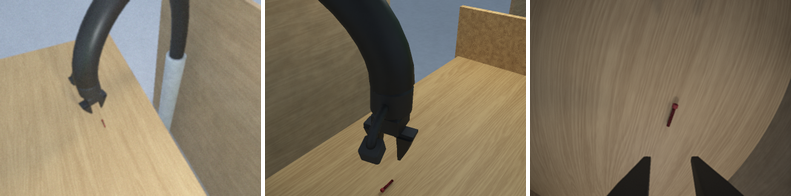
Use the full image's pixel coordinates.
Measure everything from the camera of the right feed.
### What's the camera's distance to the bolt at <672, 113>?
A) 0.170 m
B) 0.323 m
A

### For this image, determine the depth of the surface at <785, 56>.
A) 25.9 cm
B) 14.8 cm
B

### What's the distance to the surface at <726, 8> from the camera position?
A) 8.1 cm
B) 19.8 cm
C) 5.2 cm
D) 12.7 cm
D

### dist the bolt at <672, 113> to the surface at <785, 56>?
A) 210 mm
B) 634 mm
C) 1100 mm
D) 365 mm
A

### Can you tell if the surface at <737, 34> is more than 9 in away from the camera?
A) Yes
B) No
B

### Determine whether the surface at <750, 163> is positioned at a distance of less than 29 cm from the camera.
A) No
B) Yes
A

